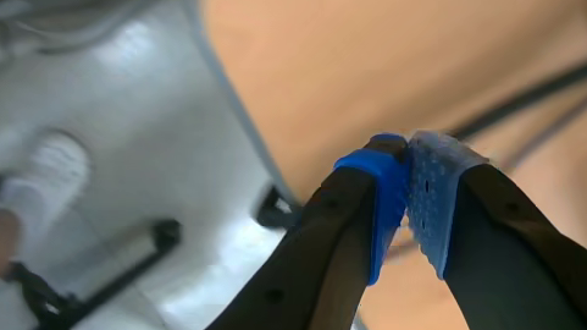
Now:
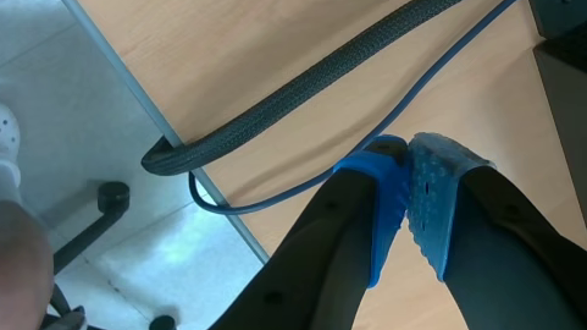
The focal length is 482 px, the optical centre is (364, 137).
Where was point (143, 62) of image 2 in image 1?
[271, 131]
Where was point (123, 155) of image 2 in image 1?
[188, 199]
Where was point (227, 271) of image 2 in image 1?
hidden
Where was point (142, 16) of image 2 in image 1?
[277, 93]
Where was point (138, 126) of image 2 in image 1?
[203, 168]
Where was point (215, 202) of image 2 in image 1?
hidden
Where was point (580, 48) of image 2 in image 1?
out of view
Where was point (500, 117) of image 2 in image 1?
[581, 199]
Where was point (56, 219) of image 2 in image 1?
[117, 251]
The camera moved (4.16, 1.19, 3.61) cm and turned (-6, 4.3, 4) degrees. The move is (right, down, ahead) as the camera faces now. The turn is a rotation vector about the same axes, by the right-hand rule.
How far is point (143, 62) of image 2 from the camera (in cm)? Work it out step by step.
Match in image 1: (271, 131)
Lens distortion: small
With the camera's turn undone = (271, 131) rotated by (6, -4.3, -4) degrees = (230, 88)
Parallax in x = 230 - 143 = 87 px
Pixels from centre = 230 - 364 = -134 px
Depth = (focal length * move right - pixels from centre * move ahead) / parallax = (482 * 4.16 - (-134) * 3.61) / 87 = (2005.12 - (-483.74)) / 87 = 2488.86 / 87 = 28.6 cm
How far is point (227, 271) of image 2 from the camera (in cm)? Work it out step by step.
Match in image 1: hidden, so can't triangulate
Depth: about 125.8 cm
